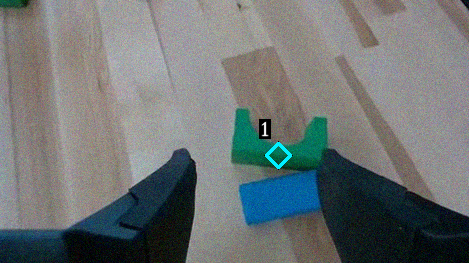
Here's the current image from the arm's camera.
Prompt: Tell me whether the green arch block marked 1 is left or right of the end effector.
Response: It's right for the green arch block marked 1.

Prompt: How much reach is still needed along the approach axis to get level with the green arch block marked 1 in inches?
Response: Approximately 3.3 in.

